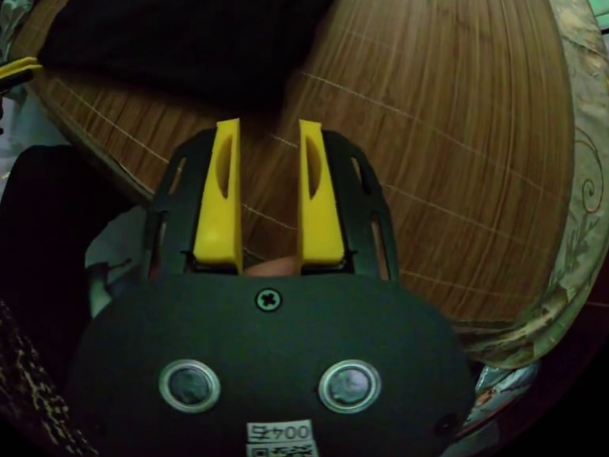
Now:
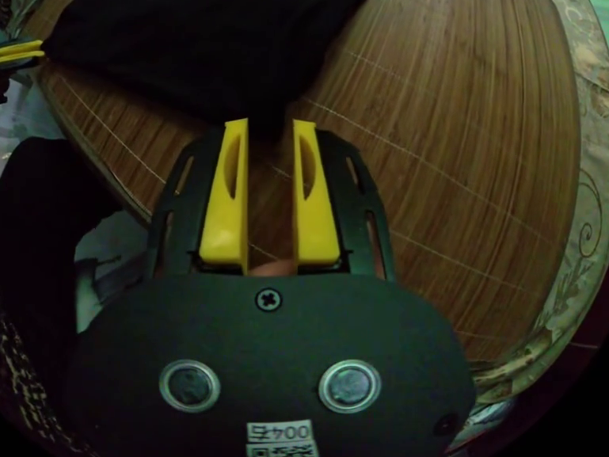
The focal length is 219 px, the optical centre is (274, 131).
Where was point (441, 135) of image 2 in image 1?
[432, 96]
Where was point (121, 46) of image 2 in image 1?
[117, 43]
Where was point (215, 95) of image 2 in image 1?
[214, 76]
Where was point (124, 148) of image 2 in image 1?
[129, 138]
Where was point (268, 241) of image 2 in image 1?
[278, 209]
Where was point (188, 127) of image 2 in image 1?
[191, 108]
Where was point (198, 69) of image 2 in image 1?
[195, 55]
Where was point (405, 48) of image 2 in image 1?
[389, 19]
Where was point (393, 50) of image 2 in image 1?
[379, 22]
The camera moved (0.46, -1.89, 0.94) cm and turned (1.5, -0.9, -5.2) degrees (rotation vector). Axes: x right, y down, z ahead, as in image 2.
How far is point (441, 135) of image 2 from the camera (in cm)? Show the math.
Match in image 1: (432, 96)
Lens distortion: too large to triangulate
Depth by eye ≈ 17.2 cm
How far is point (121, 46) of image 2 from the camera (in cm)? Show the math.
Match in image 1: (117, 43)
Lens distortion: too large to triangulate
Depth by eye ≈ 23.7 cm
